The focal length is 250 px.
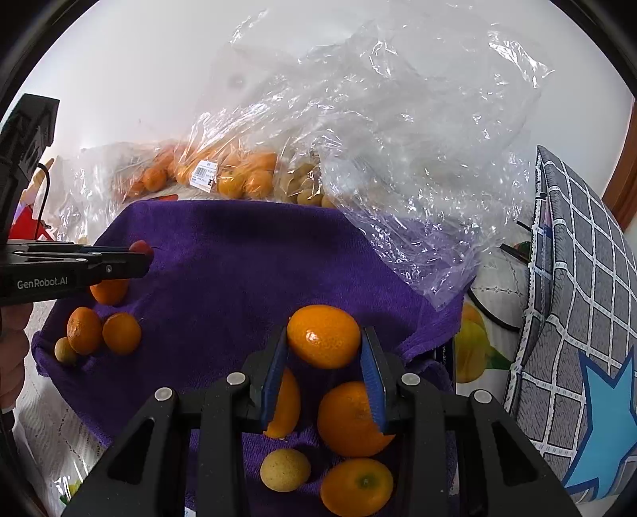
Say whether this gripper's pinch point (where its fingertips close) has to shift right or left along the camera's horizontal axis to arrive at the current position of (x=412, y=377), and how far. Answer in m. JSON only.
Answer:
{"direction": "right", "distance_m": 0.030}

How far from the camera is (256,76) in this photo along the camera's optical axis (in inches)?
9.04

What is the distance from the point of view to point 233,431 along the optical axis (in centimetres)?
5.2

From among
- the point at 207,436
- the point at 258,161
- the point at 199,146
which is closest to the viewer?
the point at 207,436

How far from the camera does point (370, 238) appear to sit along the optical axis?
0.162m

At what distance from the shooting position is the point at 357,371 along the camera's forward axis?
0.422 feet

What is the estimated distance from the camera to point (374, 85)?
0.515ft

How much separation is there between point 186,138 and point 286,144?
0.202m

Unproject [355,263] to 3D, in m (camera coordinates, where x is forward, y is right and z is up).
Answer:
(0.177, 0.023, 0.005)

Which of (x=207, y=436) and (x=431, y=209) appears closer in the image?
(x=207, y=436)

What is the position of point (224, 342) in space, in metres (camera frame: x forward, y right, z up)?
(0.147, -0.064, -0.047)

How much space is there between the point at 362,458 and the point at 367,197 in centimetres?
16.5

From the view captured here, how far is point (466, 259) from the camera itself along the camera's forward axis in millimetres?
125

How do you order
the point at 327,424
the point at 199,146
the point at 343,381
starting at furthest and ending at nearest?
1. the point at 199,146
2. the point at 343,381
3. the point at 327,424

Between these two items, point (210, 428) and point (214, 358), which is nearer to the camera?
point (210, 428)

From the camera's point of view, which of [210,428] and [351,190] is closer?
[210,428]

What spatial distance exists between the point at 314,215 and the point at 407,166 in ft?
0.267

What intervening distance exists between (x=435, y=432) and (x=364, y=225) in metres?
0.137

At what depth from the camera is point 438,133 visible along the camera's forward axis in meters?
0.140

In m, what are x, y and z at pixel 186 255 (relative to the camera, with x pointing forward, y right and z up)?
(0.200, -0.125, 0.014)

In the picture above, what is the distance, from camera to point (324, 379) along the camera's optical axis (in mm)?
127

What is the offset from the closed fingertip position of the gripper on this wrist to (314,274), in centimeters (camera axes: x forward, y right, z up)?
(5.2, -0.7, 3.4)

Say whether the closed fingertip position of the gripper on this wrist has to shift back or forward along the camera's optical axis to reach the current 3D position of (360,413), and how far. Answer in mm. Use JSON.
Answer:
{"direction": "back", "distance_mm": 34}

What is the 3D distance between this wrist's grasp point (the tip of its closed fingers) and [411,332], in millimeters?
52

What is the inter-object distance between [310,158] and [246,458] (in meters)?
0.242

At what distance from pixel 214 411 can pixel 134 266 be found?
0.142m

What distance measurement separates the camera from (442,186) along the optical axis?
0.150 meters
